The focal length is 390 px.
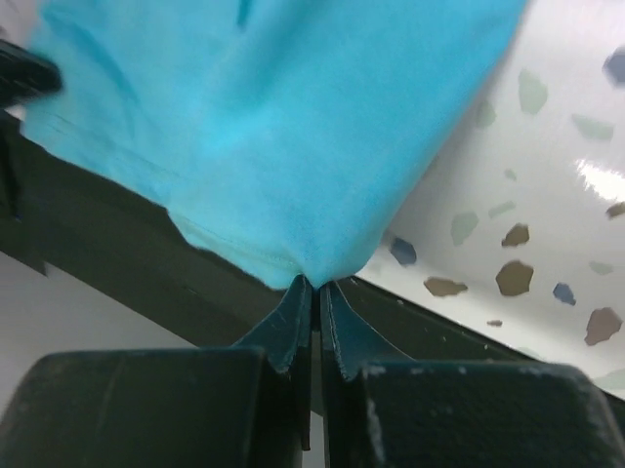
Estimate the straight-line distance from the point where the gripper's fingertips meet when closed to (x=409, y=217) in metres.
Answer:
0.06

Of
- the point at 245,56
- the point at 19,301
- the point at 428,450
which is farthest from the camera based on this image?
the point at 19,301

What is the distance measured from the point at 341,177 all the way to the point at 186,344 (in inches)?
7.58

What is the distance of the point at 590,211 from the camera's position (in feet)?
0.47

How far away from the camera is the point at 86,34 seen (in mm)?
184

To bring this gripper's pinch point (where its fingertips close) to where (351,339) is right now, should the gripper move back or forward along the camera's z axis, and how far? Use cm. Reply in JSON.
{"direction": "back", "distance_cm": 6.5}

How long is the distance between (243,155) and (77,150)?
0.10 metres

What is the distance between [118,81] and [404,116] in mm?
143

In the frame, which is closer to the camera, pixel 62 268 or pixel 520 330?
pixel 520 330

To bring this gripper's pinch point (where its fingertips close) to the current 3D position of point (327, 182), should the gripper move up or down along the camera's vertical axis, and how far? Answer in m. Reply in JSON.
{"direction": "up", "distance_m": 0.041}

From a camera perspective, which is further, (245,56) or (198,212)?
(198,212)

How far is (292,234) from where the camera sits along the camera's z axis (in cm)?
15.3

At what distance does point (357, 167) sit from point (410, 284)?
0.07 m

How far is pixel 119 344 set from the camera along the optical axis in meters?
0.32

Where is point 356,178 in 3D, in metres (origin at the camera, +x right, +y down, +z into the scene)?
(0.014, -0.024, 0.151)

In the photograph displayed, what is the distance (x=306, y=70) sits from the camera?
15.5 centimetres

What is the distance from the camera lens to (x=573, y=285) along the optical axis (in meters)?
0.16

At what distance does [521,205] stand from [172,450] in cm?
15.8

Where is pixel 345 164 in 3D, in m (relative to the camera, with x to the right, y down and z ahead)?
(0.010, -0.030, 0.154)

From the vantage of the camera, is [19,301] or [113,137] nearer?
[113,137]

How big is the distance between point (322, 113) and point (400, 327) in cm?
11.5

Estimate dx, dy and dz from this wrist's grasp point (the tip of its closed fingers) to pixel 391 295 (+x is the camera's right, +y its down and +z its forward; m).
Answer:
(0.038, 0.011, 0.048)

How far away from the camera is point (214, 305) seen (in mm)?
247

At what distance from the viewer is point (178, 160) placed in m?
0.19

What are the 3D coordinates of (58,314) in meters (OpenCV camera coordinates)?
(-0.233, 0.066, 0.338)

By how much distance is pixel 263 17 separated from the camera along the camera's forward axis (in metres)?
0.15

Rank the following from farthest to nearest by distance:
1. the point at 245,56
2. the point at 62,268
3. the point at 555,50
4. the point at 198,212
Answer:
the point at 62,268 → the point at 198,212 → the point at 245,56 → the point at 555,50
